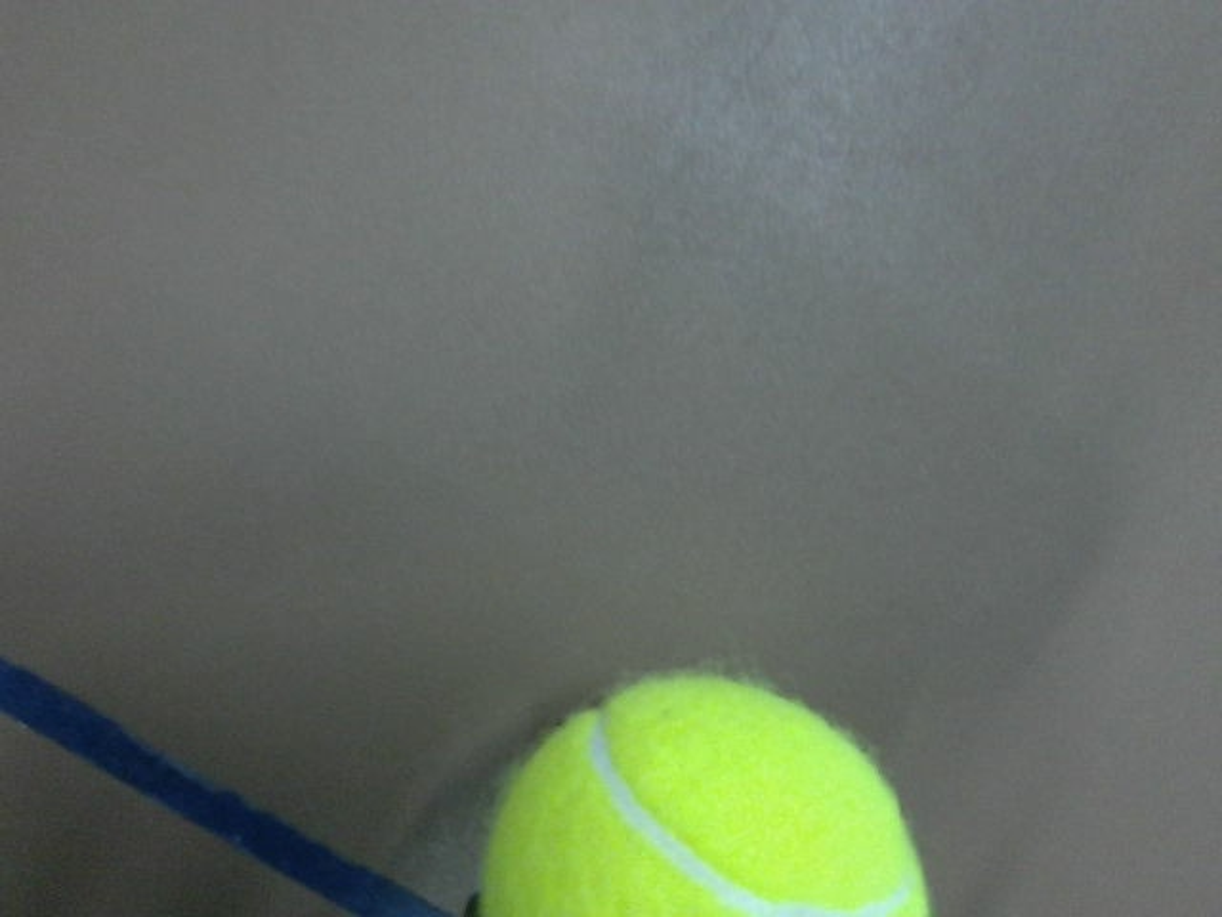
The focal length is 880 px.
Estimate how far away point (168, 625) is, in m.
0.17
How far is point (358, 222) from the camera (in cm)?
17.2
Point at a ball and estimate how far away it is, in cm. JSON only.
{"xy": [697, 797], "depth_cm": 14.0}
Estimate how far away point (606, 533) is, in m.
0.18
